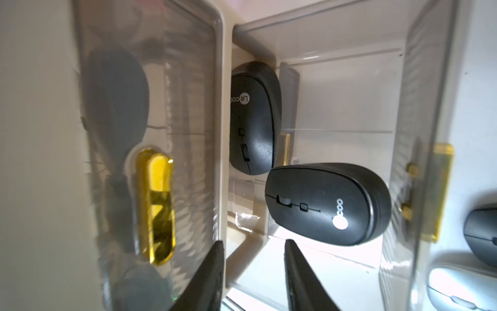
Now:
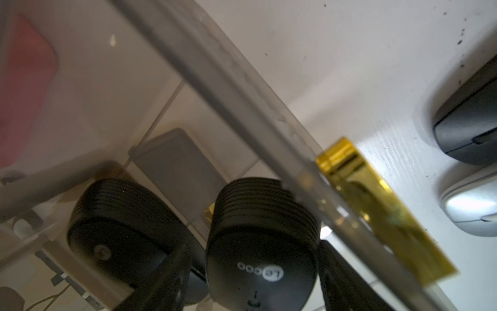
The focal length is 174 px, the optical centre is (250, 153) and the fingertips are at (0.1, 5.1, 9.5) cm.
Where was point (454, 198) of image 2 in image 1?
[442, 269]
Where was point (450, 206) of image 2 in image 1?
[432, 273]
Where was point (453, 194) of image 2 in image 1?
[444, 267]
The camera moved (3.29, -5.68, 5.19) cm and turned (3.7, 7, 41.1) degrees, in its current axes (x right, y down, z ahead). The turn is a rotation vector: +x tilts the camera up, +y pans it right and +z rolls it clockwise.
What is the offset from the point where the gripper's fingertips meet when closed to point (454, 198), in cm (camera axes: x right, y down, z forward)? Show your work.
Same point in image 1: (442, 269)
Lens distortion: small
Without the rotation = (442, 269) rotated by (-3.7, -7, -41.1) degrees = (431, 135)
Parallax in y = 135 - 198 = -63 px
Pixels from centre = 135 - 153 = -18 px
Depth = (focal length · move down - pixels from centre · move ahead) / parallax = (174 · (-5.68) - (-18) · 5.19) / (-63) = (-988.32 - (-93.42)) / (-63) = -894.9 / (-63) = 14.2 cm
Right of the camera ≈ 16.7 cm
Down from the camera ≈ 3.5 cm
Offset = (right, down, depth) - fingertips = (16.7, 3.5, 14.2) - (0.1, 5.1, 9.5) = (16.6, -1.6, 4.7) cm
Between the fingers? no
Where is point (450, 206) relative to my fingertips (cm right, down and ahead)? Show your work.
Same point in image 1: (432, 273)
Lens distortion: small, but non-square pixels can throw off triangulation
Depth by eye ≈ 15.0 cm
Right of the camera ≈ 17.3 cm
Down from the camera ≈ 4.3 cm
Offset = (right, down, depth) - fingertips = (17.3, 4.3, 15.0) - (0.1, 5.1, 9.5) = (17.2, -0.8, 5.5) cm
Between the fingers? no
